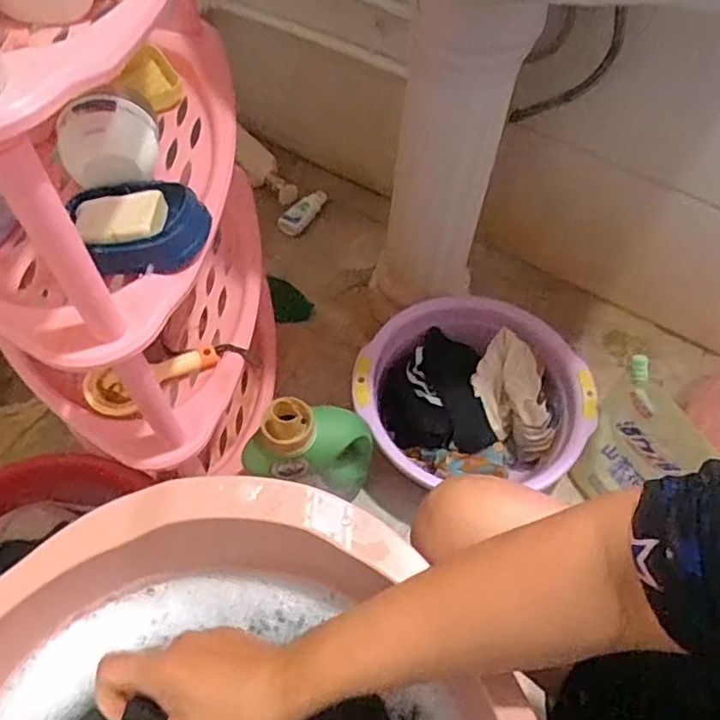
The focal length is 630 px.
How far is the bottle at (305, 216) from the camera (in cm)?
123.5
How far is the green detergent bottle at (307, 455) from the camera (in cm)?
82.4
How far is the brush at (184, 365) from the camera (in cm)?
71.3
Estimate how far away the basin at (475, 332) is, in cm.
97.3
